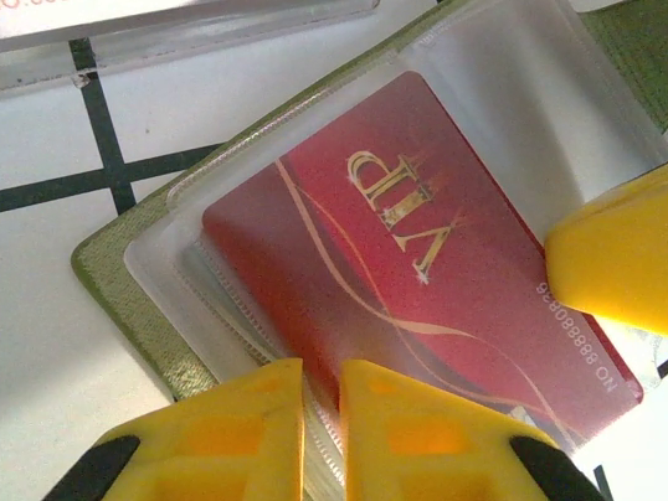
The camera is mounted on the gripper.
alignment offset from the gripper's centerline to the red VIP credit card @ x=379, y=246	right by 12 millimetres, up by 20 millimetres
